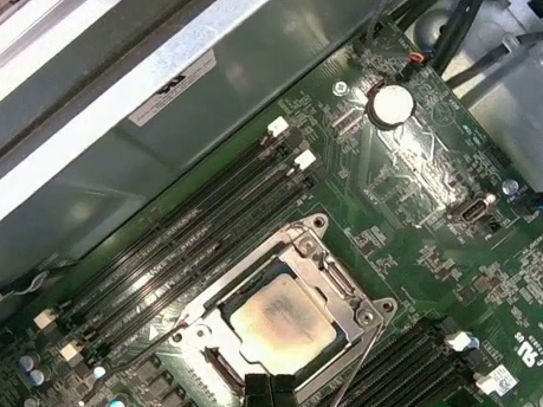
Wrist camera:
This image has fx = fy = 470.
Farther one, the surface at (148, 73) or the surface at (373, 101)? The surface at (373, 101)
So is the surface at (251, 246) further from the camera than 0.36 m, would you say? No
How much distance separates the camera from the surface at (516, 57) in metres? 0.265 m
